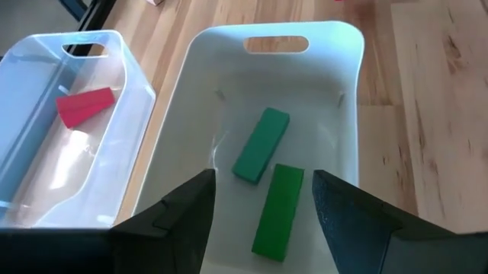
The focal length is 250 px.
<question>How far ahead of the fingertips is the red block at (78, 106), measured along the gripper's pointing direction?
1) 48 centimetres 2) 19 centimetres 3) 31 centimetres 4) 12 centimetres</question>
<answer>2</answer>
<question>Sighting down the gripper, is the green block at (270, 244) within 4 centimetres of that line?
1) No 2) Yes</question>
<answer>1</answer>
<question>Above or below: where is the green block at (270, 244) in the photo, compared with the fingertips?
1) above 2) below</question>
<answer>2</answer>
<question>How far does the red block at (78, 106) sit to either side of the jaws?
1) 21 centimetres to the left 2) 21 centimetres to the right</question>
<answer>1</answer>
